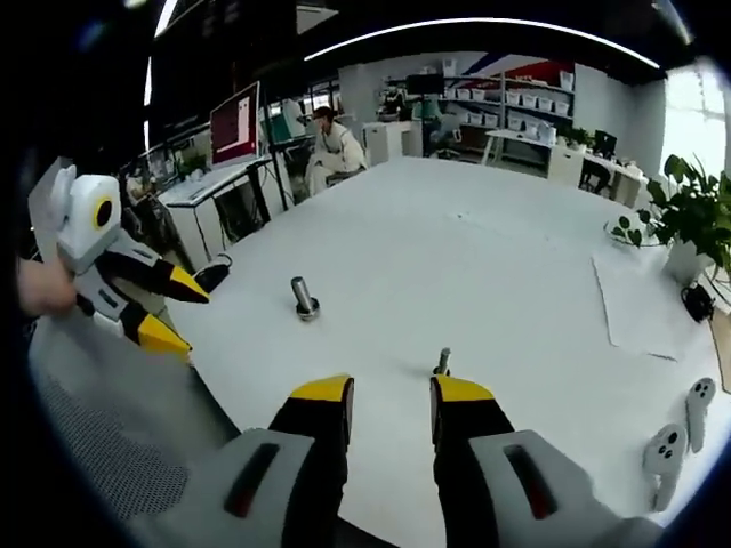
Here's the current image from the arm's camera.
1. Which object, pixel (426, 196) or pixel (559, 150), has more distance to the camera?
pixel (559, 150)
2. Which object, pixel (553, 164) or pixel (221, 133), has more distance to the camera?
pixel (553, 164)
3. Which object, pixel (221, 341) or pixel (448, 127), has more distance to the camera?
pixel (448, 127)
4. Camera-to-pixel (440, 328) range in centimetres? No need to be exact.
31 cm
5. So how far is pixel (221, 341) from pixel (440, 328) in centimetres? No need to be exact.
34 cm
